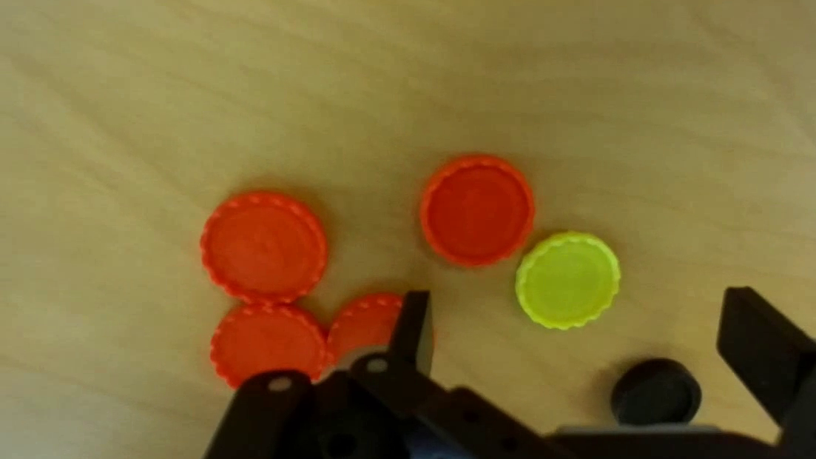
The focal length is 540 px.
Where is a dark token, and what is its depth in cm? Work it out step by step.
Location: (655, 393)
Opposite edges: (612, 391), (700, 391)
Apparent size = 700 - 612 = 88 px
Physical size ≈ 3.1 cm
Depth = focal length × physical size / apparent size = 540 × 3.1 / 88 = 19.0 cm
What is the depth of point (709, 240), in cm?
17.0
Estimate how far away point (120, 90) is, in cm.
12.7
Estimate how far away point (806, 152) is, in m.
0.163
